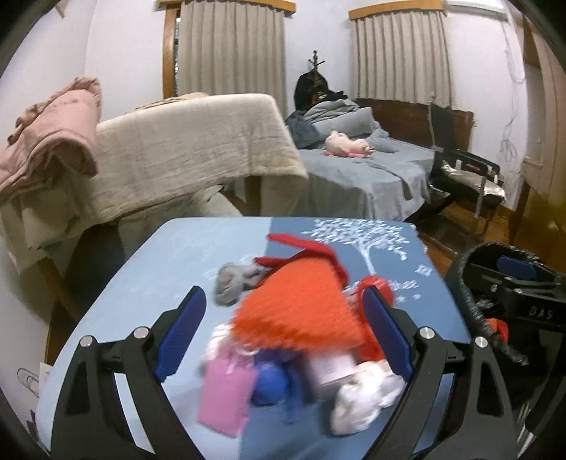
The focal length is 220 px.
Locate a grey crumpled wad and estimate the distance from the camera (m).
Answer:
(235, 279), 0.262 m

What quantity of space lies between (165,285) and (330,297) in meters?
0.255

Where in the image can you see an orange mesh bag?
[300,304]

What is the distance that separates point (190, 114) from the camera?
1.620 feet

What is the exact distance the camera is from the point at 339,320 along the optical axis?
0.499 ft

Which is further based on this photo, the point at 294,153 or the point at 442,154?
the point at 442,154

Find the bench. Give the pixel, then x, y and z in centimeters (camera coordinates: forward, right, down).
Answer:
[159, 269], at (33.2, -21.9, 6.4)

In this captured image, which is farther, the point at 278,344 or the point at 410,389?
the point at 278,344

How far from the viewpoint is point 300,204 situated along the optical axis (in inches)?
47.96

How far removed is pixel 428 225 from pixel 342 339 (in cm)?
166.1

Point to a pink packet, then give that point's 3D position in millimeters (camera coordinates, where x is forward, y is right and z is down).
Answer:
(226, 400), at (128, -45, 131)

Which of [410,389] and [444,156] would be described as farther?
[444,156]

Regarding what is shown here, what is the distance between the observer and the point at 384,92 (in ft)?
7.510

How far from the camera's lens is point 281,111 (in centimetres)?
268.7

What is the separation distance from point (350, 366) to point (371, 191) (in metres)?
0.830

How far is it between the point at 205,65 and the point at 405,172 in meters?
2.380

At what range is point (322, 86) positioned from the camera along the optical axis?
260.8 centimetres

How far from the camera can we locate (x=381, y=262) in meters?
0.335

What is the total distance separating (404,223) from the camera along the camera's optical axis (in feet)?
1.455

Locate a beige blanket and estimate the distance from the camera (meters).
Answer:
(191, 148), 0.538 meters

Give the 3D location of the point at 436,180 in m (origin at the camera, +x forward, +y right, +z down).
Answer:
(1.126, 0.982, -0.336)

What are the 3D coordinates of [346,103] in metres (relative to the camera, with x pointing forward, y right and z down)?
(1.515, 0.513, -1.061)
